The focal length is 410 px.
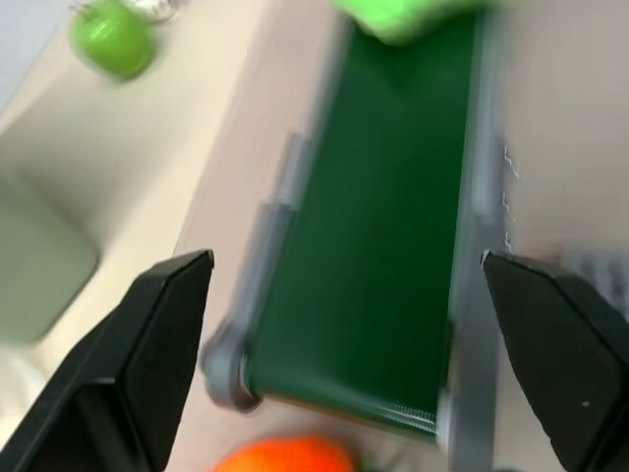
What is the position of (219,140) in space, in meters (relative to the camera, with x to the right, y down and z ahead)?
(-0.076, -0.077, 0.324)

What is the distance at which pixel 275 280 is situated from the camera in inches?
6.62

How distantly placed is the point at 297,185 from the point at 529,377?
131 millimetres

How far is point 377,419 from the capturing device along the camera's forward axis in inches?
5.25

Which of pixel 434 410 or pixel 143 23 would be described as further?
pixel 143 23

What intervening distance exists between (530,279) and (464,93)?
0.401 ft

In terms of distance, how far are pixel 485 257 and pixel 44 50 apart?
0.64 metres

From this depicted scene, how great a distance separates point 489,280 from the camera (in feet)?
0.33

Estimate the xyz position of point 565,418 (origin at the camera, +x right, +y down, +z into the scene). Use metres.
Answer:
(0.045, 0.032, 0.071)

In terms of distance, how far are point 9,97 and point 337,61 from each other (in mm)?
486

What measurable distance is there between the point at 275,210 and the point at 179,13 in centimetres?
37.7

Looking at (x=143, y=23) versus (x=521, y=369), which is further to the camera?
(x=143, y=23)

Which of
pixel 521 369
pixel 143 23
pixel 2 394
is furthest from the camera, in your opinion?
pixel 143 23

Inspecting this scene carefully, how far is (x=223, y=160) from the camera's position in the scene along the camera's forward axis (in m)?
0.31

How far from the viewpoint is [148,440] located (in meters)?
0.06

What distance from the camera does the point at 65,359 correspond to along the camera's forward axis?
6.2 centimetres

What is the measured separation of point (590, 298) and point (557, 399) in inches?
0.76

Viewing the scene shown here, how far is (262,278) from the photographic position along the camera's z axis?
169 millimetres

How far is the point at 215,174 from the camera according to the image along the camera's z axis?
1.005ft

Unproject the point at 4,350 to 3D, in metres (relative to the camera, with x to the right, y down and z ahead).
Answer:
(-0.224, 0.083, 0.288)

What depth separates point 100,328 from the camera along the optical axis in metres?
0.07

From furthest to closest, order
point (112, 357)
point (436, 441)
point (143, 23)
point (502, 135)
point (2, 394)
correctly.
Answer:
point (143, 23) → point (2, 394) → point (502, 135) → point (436, 441) → point (112, 357)

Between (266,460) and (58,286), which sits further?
(58,286)
